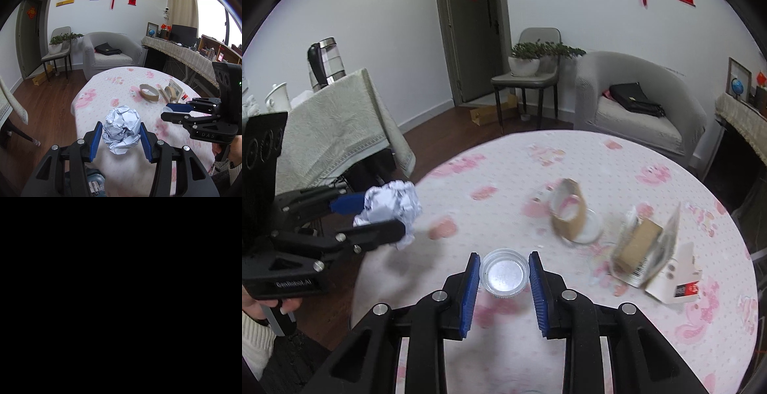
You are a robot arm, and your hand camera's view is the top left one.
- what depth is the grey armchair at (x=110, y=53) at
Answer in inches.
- 42.4 inches
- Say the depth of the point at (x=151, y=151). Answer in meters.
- 0.068 meters
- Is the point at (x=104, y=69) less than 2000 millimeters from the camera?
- yes
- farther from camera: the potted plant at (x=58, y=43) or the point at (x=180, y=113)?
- the potted plant at (x=58, y=43)
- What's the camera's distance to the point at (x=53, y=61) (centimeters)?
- 118.7 centimeters
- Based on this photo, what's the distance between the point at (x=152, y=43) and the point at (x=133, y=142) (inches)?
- 62.2 inches
